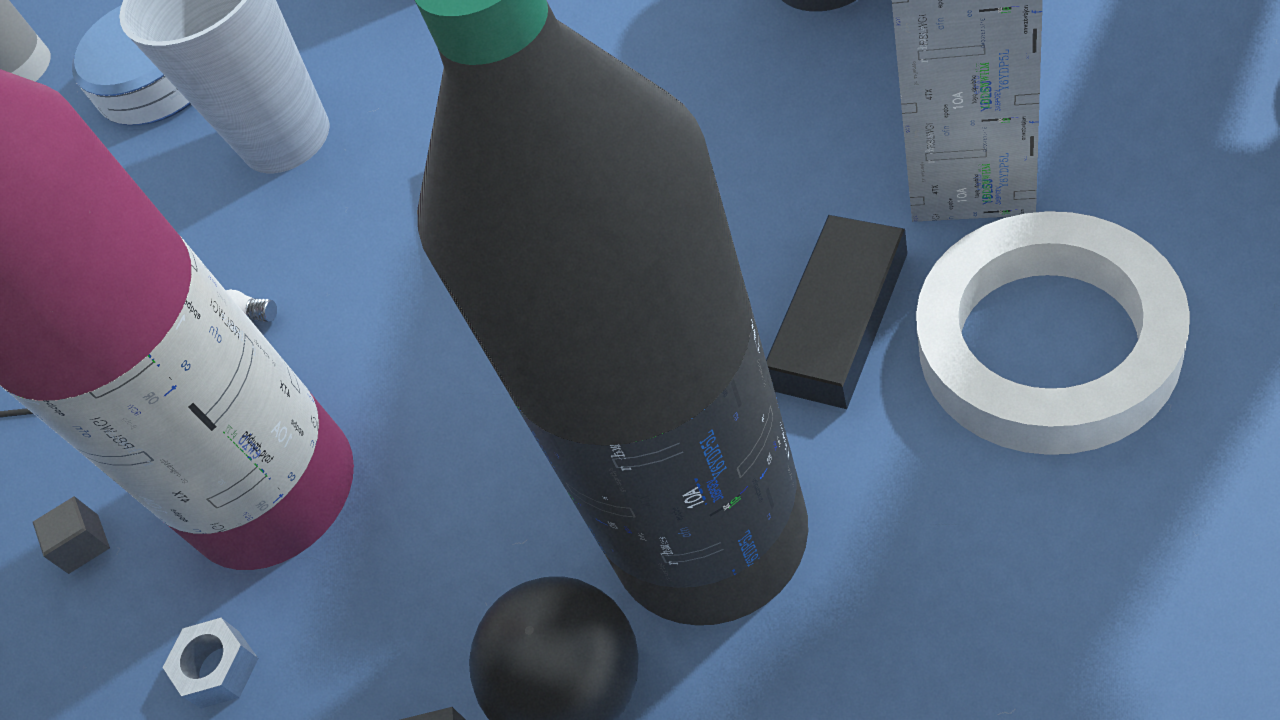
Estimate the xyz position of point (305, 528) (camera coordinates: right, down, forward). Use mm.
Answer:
(-155, 78, 600)

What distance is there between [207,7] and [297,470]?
0.301 meters

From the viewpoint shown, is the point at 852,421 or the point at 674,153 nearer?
the point at 674,153

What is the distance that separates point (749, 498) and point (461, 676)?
0.543 feet

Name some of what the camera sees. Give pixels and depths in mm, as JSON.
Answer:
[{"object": "ball", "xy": [554, 654], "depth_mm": 481}]

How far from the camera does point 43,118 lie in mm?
434

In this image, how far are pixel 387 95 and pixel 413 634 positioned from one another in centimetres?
34.6

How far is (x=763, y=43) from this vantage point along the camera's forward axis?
2.369 ft

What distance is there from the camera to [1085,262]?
22.81 inches

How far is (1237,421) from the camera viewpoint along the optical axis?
1.763 ft

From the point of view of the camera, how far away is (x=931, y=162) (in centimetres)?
59.3

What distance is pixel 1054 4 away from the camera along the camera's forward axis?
0.688 meters

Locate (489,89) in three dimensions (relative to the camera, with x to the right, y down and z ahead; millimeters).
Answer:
(-38, -68, 325)

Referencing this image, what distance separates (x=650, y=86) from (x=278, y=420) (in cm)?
27.2

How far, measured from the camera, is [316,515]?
1.972 ft

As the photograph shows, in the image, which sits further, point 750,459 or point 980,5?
point 980,5

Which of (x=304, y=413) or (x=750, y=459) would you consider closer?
(x=750, y=459)

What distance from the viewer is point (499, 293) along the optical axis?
1.169 ft
